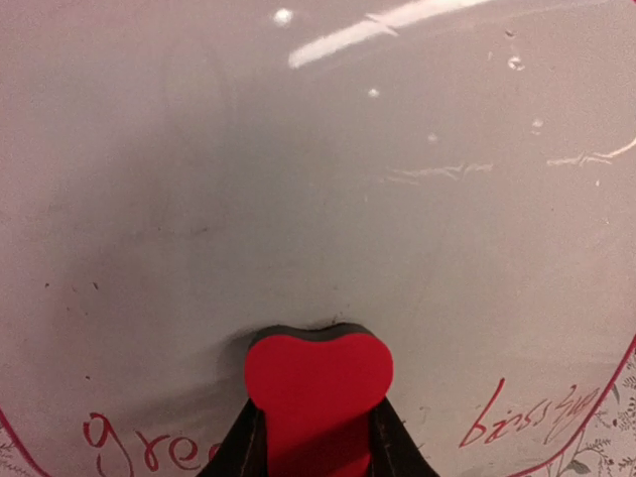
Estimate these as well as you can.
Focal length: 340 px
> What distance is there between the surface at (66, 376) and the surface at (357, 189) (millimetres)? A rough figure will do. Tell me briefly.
The surface at (357, 189) lies at a distance from the surface at (66, 376) of about 120 mm.
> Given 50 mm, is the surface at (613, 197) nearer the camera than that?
no
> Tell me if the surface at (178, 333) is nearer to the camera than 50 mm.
no
